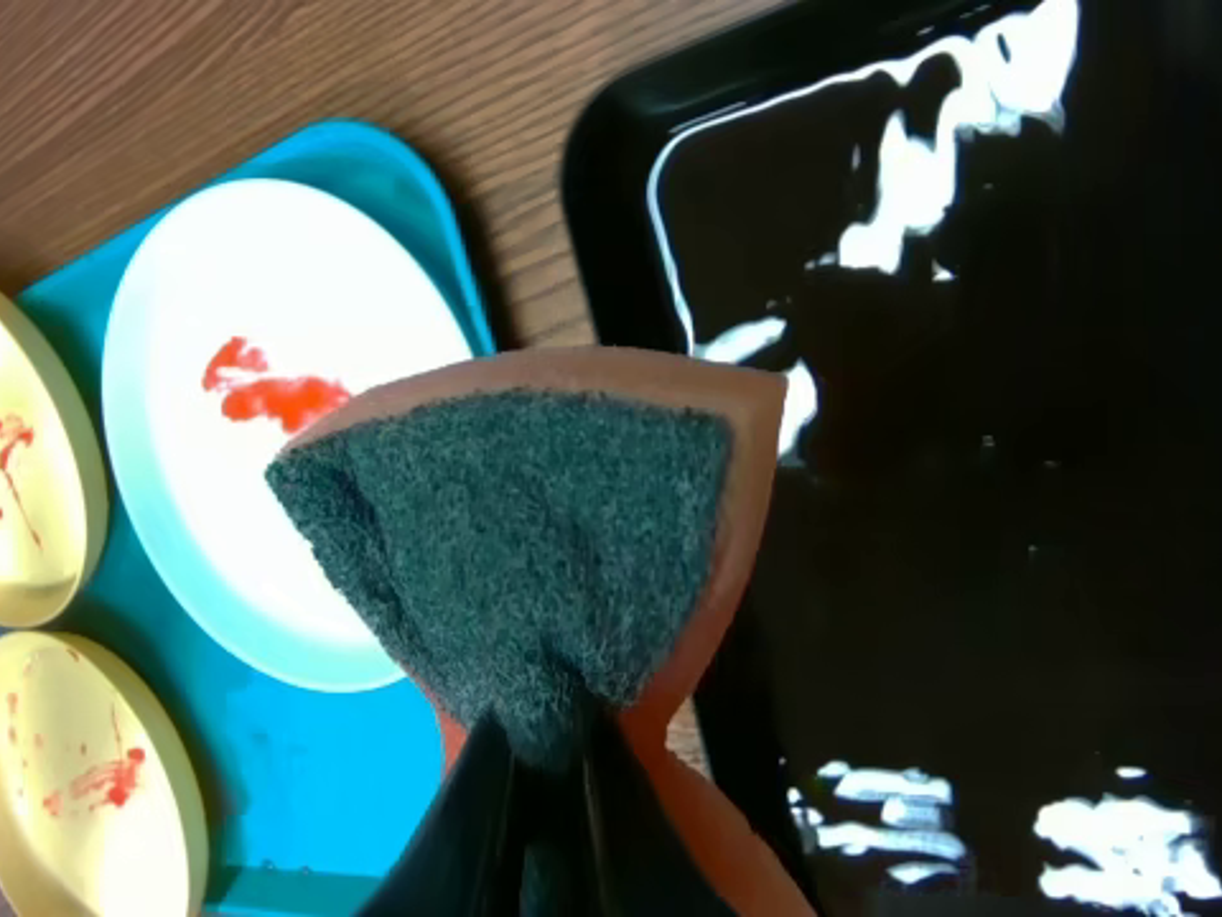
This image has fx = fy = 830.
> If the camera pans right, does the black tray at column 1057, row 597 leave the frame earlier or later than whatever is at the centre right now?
later
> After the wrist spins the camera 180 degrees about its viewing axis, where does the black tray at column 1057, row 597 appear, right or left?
left
